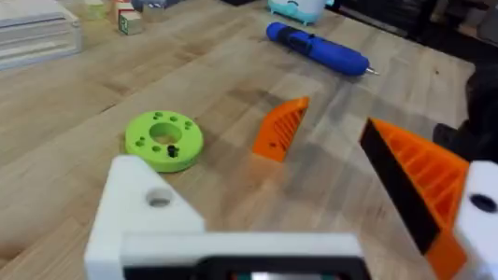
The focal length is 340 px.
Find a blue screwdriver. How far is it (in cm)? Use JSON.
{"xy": [318, 48], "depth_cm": 63.7}
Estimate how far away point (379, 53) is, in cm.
75.3
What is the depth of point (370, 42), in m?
0.795
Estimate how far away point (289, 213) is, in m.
0.355
